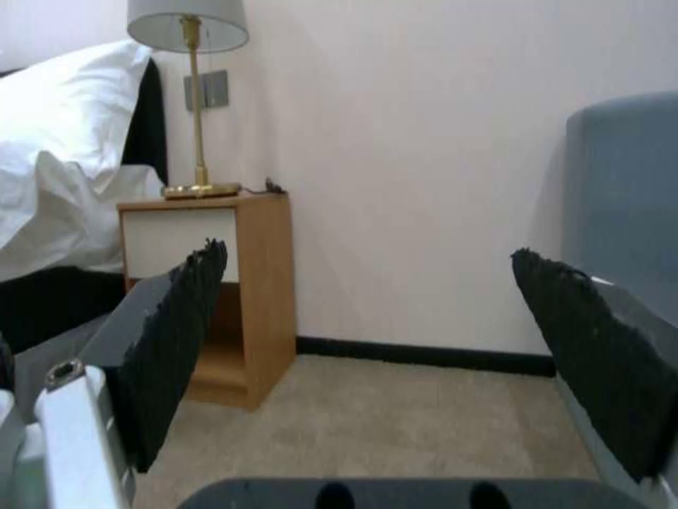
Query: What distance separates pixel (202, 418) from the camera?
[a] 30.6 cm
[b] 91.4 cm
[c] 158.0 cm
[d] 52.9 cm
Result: b
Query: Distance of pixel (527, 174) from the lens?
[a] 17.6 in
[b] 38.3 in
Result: b
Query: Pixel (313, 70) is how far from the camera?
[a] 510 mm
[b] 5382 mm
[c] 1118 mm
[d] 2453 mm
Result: c
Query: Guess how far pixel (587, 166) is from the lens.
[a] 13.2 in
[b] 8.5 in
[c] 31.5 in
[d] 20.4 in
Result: c
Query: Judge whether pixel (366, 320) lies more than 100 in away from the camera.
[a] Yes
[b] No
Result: b
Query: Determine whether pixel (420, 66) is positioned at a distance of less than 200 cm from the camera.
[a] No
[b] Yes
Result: b
